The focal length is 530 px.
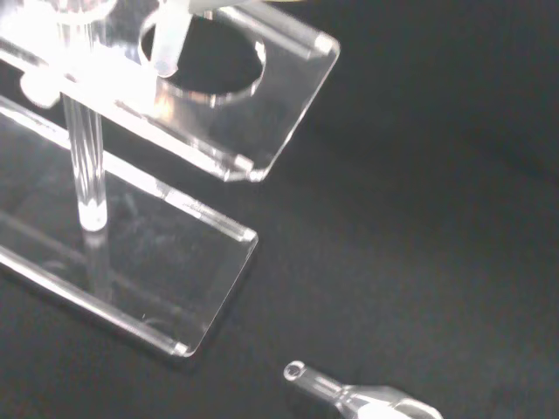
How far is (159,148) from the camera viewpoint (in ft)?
1.268

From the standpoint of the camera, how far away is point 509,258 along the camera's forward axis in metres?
0.419

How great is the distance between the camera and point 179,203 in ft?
1.203

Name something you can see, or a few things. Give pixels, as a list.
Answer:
- stand (218,113)

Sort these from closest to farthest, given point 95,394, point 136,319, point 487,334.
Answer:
point 95,394 → point 136,319 → point 487,334

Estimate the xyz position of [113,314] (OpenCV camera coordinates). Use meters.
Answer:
(-0.101, 0.063, 0.322)

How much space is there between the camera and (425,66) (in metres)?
0.504

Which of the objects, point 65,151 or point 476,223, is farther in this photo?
point 476,223

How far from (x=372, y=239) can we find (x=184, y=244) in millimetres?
138

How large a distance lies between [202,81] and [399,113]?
171mm

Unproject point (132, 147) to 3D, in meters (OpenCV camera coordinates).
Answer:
(-0.106, -0.044, 0.380)

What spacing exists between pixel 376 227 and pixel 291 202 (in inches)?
2.67

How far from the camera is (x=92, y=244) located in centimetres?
33.8

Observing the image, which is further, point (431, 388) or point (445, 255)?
point (445, 255)

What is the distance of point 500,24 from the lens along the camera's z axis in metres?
0.566

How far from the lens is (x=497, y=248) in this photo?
16.55 inches

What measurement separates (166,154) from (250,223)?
0.260 ft

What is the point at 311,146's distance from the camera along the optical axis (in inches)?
16.67
